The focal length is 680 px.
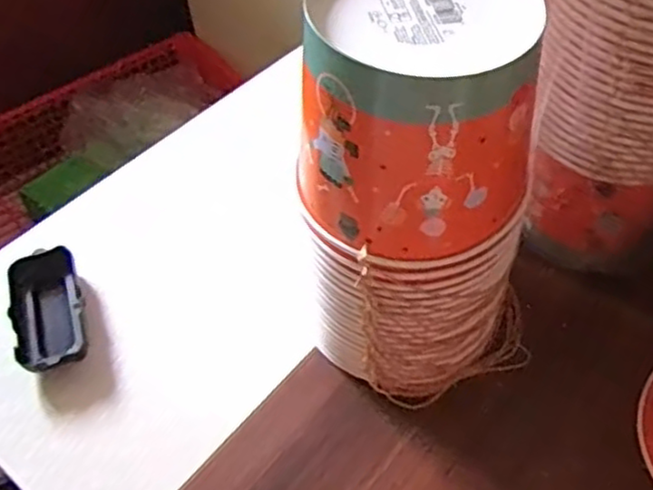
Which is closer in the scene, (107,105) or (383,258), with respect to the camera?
(383,258)

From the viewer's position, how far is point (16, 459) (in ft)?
1.789

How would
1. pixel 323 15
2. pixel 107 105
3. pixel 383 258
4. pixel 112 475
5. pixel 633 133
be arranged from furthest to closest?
pixel 107 105 → pixel 112 475 → pixel 633 133 → pixel 383 258 → pixel 323 15

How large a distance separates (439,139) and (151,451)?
1.096 ft

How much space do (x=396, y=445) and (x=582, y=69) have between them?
0.310 meters

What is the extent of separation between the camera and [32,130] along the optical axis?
1.150 m

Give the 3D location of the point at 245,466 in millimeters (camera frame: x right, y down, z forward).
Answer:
(-55, 161, 527)

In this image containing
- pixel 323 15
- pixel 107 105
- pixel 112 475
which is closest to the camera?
pixel 323 15

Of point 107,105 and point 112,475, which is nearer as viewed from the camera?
point 112,475

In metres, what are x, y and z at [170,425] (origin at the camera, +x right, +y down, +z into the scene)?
(-0.113, 0.134, 0.548)

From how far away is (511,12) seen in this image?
0.361m

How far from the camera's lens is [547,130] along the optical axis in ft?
1.642

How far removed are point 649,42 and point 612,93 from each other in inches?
1.79

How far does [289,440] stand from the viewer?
0.539 meters

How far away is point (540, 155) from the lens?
544 millimetres

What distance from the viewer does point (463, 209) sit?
399 mm

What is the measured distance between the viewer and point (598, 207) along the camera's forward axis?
1.818ft

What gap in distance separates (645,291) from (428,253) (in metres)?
0.295

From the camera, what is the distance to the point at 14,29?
1075 millimetres

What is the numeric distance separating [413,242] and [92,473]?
299 millimetres

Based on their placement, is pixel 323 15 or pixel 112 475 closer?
pixel 323 15

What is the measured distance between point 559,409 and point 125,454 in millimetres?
332

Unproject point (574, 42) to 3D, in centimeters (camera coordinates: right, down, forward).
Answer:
(17.1, -13.9, 44.2)
